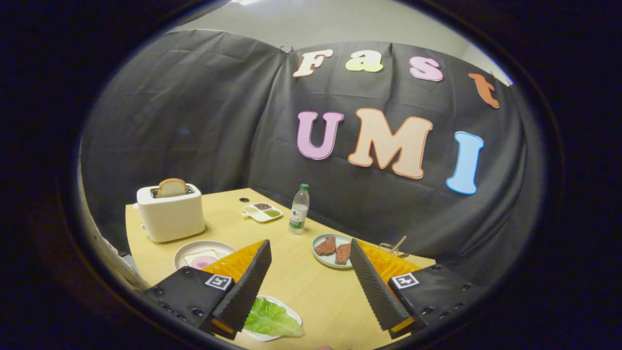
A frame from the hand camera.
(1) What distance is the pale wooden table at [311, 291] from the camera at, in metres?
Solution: 0.328 m.
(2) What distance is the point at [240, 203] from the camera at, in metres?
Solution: 0.737 m.
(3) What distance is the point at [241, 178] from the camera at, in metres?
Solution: 1.035 m.
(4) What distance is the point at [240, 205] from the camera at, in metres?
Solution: 0.711 m.
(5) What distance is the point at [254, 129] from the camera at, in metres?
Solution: 0.988 m.
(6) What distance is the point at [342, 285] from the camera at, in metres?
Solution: 0.370 m.
